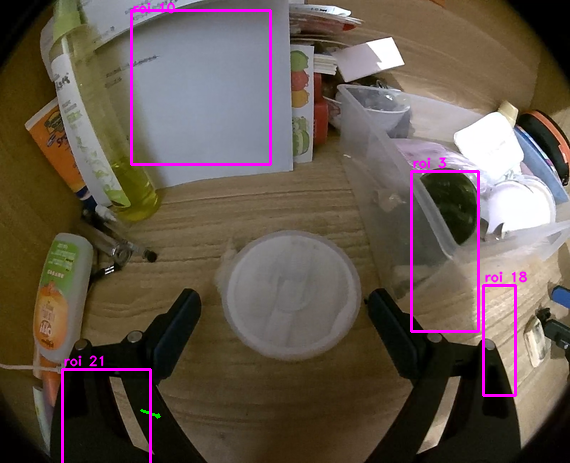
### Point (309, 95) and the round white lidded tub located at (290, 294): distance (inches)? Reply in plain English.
The straight-line distance between point (309, 95) and the round white lidded tub located at (290, 294) is 5.8 inches.

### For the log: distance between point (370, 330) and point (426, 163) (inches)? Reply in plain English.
Point (426, 163) lies at a distance from point (370, 330) of about 5.4 inches.

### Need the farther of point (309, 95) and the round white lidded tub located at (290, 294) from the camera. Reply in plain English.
Of the pair point (309, 95) and the round white lidded tub located at (290, 294), the one farther out is point (309, 95).

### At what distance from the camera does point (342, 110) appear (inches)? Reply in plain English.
The distance between the camera and point (342, 110) comes out to 5.9 inches.

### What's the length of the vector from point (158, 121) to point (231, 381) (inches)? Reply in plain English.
distance from point (158, 121) to point (231, 381) is roughly 7.3 inches

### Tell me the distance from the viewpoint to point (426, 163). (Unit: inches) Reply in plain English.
The depth of point (426, 163) is 5.8 inches.

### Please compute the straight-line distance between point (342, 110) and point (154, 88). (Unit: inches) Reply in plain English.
Point (342, 110) and point (154, 88) are 5.8 inches apart.

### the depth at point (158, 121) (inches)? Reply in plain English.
From where the picture was taken, point (158, 121) is about 5.4 inches away.

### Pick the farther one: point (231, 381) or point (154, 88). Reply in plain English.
Between point (231, 381) and point (154, 88), the one lying at greater depth is point (154, 88).

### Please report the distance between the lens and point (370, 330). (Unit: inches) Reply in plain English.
From where the picture was taken, point (370, 330) is about 4.2 inches away.

